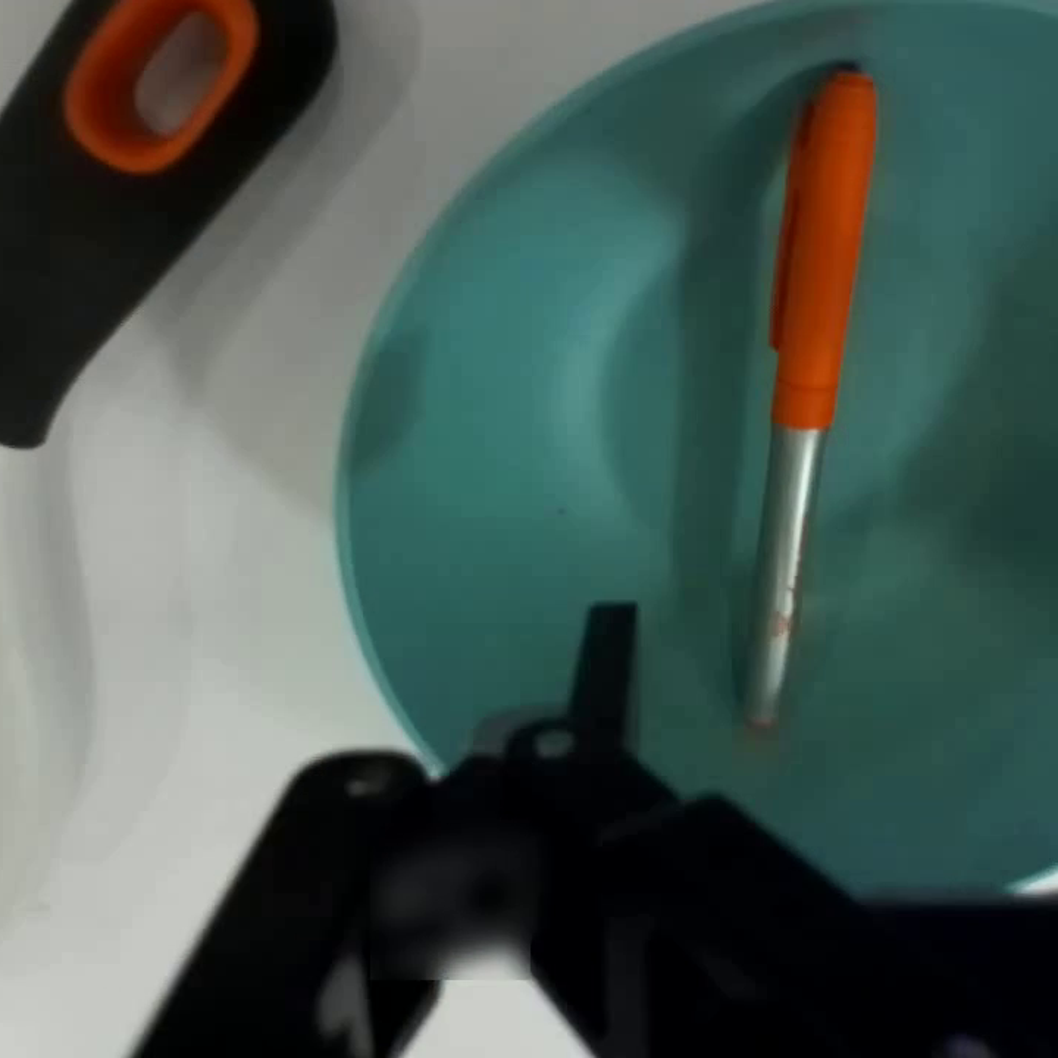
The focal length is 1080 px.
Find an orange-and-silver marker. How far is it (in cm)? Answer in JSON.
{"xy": [832, 152], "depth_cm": 19.0}
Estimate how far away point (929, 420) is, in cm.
24.1
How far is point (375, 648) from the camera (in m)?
0.19
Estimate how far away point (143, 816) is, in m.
0.28
